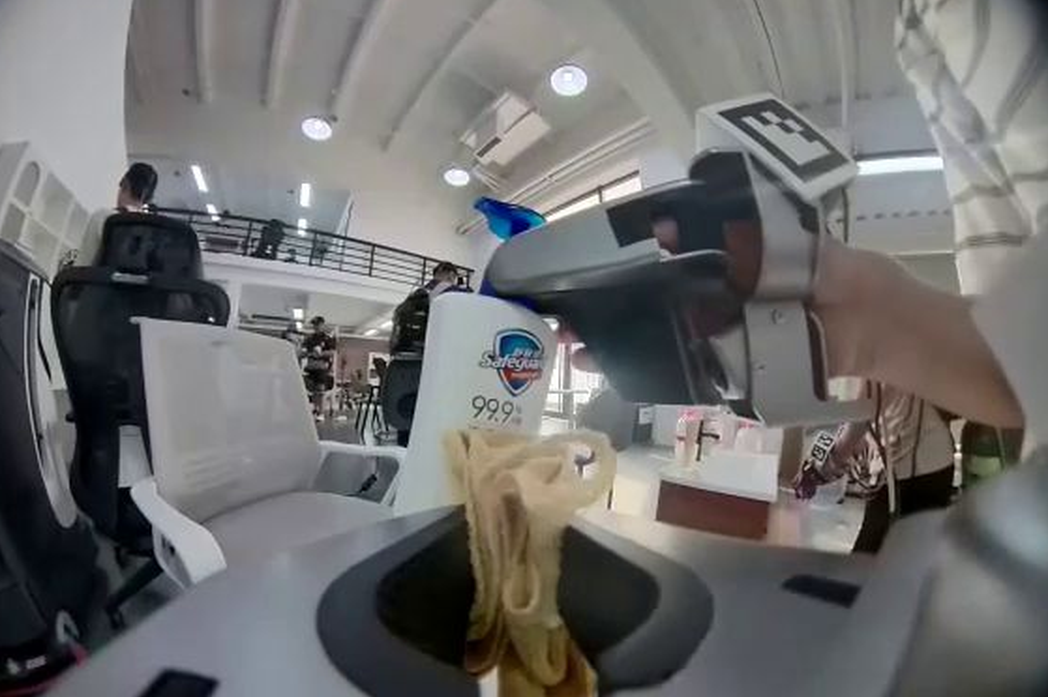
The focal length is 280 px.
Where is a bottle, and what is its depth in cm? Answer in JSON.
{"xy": [482, 390], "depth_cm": 12.1}
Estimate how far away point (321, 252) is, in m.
4.587
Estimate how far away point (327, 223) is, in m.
5.077
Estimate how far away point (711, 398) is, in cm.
12.8
